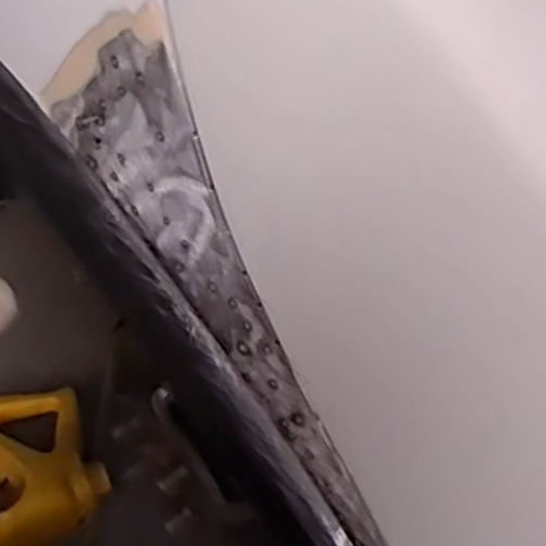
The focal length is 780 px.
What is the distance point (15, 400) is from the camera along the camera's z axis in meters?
1.032

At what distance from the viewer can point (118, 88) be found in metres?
0.242

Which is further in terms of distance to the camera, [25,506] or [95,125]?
[25,506]

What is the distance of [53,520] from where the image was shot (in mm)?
906

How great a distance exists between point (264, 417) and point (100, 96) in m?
0.118

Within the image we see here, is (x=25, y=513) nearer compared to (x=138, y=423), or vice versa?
(x=138, y=423)

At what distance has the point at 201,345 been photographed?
25.5 cm

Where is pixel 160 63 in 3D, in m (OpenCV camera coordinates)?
(-0.033, -0.062, 0.227)

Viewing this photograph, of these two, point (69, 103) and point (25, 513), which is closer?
point (69, 103)

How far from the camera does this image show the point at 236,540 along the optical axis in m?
0.967

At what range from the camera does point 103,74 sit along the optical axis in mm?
245

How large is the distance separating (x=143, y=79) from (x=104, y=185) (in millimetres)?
48

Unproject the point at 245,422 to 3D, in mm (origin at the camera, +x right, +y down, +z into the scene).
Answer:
(-9, 49, 256)

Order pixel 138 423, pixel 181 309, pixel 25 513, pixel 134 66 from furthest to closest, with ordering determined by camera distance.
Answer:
pixel 25 513
pixel 138 423
pixel 181 309
pixel 134 66

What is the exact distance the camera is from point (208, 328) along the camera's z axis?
0.261 meters

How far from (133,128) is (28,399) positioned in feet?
2.850

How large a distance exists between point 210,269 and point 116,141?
0.174 ft

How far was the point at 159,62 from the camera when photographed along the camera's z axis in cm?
22.8

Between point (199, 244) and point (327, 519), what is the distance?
9.8 cm

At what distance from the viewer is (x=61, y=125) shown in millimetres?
274

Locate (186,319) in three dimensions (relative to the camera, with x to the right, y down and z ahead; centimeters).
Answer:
(-2.9, 1.5, 25.7)

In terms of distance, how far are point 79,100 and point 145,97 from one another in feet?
0.115

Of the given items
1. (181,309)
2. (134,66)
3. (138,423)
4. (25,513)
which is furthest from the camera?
(25,513)
